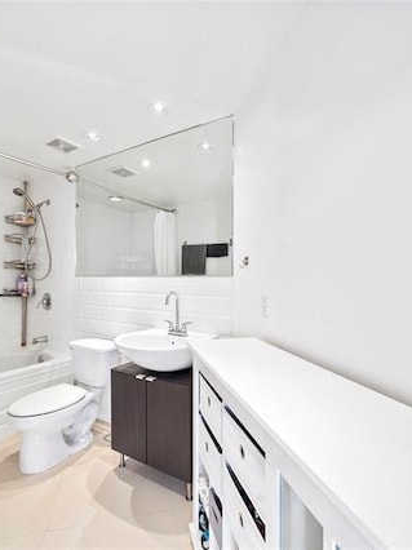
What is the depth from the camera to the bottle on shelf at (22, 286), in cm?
294.3
